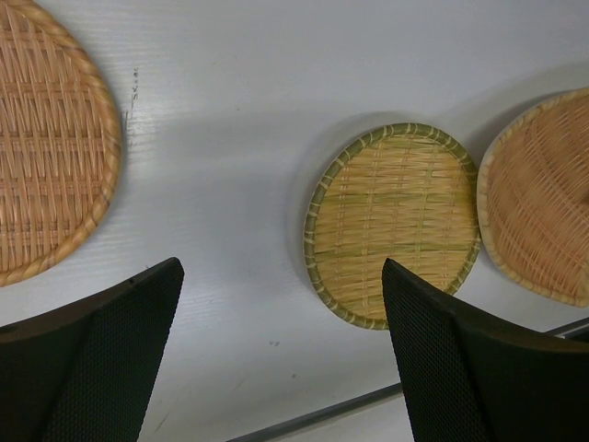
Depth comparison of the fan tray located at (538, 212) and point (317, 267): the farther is the fan tray located at (538, 212).
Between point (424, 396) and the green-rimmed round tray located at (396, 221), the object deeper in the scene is the green-rimmed round tray located at (396, 221).
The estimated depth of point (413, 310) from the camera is 10.8 cm.
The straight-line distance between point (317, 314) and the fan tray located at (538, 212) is 25.2 cm.
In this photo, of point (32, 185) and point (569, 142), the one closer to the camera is point (32, 185).
